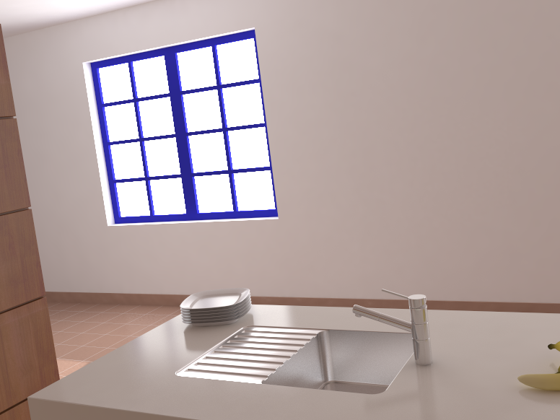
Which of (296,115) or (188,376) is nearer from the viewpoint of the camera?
(188,376)

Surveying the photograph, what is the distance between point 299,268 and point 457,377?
333 cm

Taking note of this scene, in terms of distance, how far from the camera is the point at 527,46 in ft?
12.6

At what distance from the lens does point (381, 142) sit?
437 cm

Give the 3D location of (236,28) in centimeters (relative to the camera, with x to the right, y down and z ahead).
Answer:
(-32, -135, 472)

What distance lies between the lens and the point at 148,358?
1.91m

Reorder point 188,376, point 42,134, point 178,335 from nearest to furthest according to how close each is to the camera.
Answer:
point 188,376 < point 178,335 < point 42,134

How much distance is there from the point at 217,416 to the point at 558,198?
311 cm

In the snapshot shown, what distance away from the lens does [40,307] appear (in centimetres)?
285

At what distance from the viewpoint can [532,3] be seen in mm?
3780

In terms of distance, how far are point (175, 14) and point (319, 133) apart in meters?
1.51

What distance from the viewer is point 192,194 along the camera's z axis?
530cm

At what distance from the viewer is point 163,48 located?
17.0 feet

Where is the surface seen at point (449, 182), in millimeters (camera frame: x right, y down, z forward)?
(1119, -183, 4205)

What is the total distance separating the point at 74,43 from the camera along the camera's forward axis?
5.47 metres

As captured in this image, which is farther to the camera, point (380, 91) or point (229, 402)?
point (380, 91)

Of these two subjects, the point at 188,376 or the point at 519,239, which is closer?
the point at 188,376

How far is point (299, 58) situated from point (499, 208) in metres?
1.71

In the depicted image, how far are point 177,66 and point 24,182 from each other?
2.58 metres

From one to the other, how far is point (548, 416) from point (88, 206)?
4995mm

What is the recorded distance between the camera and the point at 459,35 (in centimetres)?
400

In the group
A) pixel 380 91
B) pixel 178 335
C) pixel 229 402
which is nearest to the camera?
pixel 229 402

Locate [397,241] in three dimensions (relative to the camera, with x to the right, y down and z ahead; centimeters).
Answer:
(82, 22, 444)
